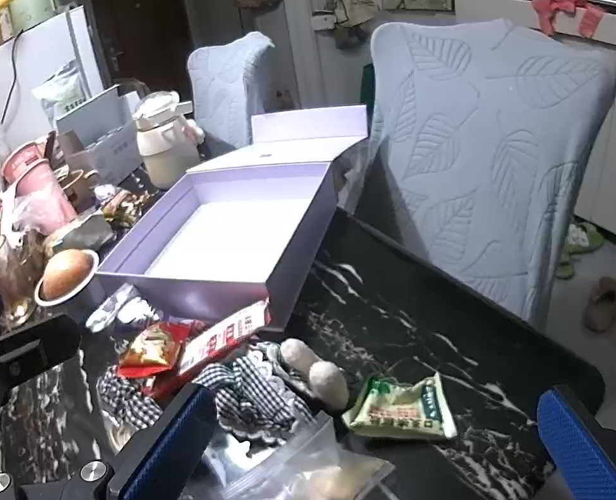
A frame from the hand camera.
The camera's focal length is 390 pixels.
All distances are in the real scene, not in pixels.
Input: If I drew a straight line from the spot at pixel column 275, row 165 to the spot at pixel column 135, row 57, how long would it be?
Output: 3713 mm
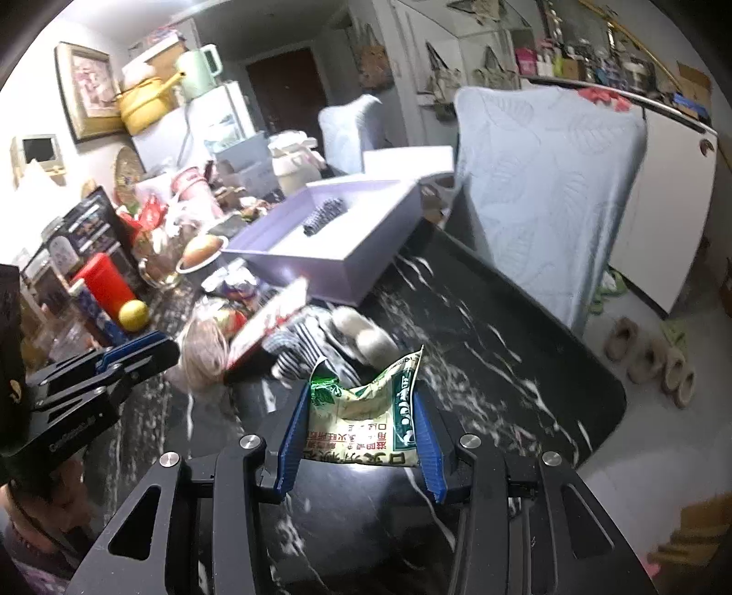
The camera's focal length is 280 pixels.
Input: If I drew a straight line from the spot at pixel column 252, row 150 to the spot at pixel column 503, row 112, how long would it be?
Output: 701 mm
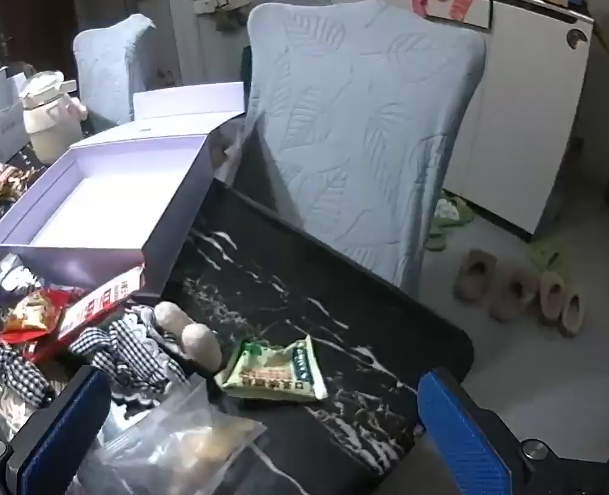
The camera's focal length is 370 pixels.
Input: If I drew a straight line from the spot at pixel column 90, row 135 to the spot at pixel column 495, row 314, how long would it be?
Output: 1316 mm
